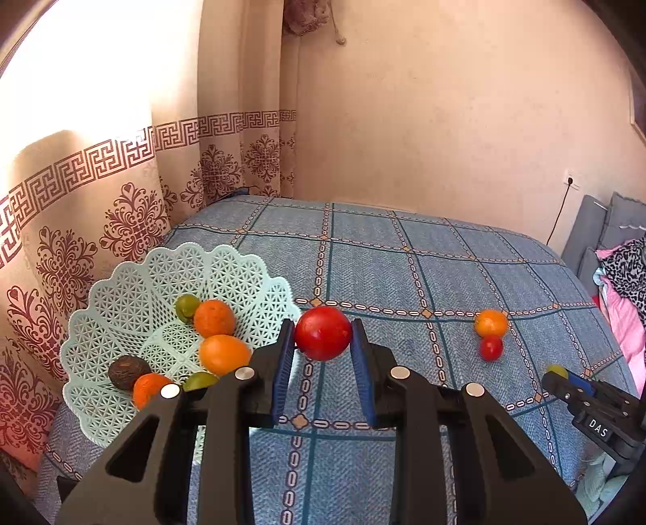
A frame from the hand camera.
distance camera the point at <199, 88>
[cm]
37.1
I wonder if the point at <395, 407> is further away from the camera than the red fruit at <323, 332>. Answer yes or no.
no
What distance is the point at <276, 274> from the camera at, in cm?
29.3
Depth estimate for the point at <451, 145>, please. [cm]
88.5
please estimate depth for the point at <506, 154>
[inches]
32.9
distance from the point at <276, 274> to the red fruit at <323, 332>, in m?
0.190
